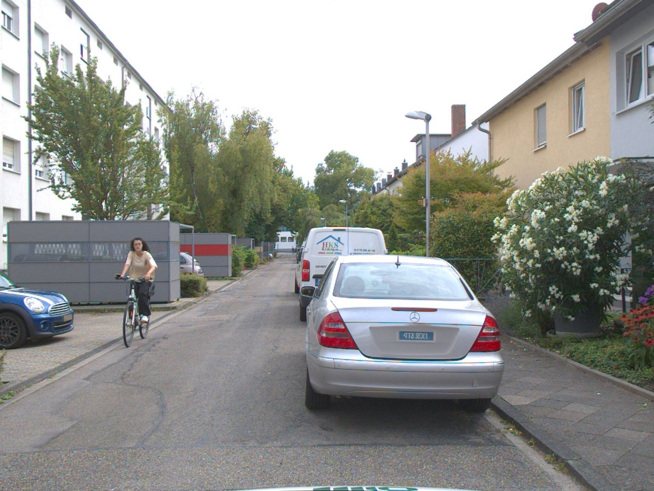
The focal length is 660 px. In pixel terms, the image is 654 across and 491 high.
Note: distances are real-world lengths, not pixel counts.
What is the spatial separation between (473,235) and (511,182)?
508 cm

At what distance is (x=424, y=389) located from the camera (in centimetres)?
535

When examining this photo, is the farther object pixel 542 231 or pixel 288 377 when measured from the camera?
pixel 542 231

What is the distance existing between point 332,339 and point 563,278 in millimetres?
5377

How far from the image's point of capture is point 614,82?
14846mm

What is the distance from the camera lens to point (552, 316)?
428 inches

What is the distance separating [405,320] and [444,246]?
9.89 meters

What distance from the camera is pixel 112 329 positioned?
13709 millimetres

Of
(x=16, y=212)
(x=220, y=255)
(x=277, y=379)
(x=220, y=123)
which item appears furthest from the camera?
(x=220, y=123)

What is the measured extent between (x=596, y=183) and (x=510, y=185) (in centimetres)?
997

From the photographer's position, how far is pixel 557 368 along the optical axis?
7.98 metres

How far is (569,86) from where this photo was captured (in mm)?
17324

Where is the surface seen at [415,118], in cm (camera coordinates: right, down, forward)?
(212, -292, 1585)

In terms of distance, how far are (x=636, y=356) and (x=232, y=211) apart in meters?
44.6

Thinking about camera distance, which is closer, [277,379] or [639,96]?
[277,379]

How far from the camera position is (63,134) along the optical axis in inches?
943

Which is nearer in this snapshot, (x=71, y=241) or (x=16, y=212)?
(x=71, y=241)

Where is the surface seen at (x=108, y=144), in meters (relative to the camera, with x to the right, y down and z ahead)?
(-7.68, -3.39, 23.23)

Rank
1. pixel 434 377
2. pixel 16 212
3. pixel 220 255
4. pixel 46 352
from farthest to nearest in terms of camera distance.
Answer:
pixel 220 255, pixel 16 212, pixel 46 352, pixel 434 377

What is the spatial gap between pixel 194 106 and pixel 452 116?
19.6m

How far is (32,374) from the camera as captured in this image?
8.63 meters

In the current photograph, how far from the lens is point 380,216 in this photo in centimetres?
3524

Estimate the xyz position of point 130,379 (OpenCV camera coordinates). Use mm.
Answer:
(-2368, 1544, 7973)
